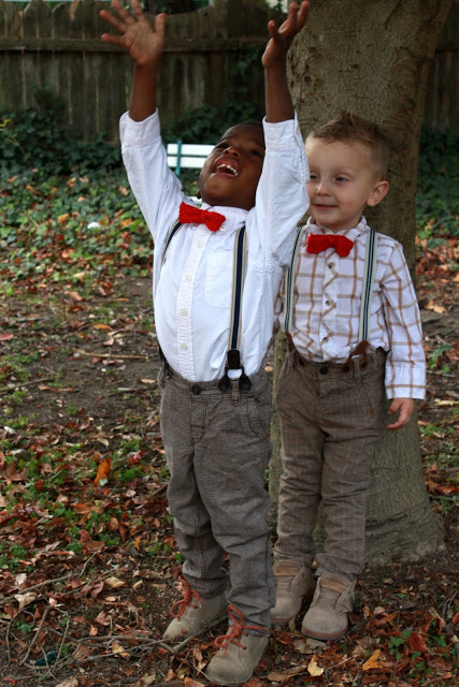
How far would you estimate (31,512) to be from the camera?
156 inches

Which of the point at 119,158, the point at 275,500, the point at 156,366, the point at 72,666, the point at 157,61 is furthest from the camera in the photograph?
the point at 119,158

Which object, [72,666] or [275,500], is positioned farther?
[275,500]

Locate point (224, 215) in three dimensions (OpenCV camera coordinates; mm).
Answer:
(-18, -421, 2721)

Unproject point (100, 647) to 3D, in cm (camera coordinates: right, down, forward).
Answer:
(-48, 113, 308)

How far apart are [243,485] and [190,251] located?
79 cm

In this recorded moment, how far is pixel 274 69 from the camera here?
2.41 meters

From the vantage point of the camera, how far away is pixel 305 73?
3207 millimetres

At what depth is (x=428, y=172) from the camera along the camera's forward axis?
1014 centimetres

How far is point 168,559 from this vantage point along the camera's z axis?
11.8 feet

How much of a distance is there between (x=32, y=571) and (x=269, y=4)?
11.1m

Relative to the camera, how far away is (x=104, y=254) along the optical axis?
28.2 feet

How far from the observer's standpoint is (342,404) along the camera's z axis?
299 cm

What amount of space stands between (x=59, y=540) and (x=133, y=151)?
1.90m

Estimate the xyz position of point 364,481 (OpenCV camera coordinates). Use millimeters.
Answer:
(504, 514, 3090)

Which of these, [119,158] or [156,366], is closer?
[156,366]

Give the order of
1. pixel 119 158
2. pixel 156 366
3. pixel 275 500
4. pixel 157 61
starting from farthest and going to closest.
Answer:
pixel 119 158, pixel 156 366, pixel 275 500, pixel 157 61

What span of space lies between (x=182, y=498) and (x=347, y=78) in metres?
1.68

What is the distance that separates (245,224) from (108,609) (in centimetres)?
164

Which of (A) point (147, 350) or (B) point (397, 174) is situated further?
(A) point (147, 350)

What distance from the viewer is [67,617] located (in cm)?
323

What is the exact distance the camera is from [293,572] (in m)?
3.21

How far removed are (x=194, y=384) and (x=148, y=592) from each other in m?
1.15
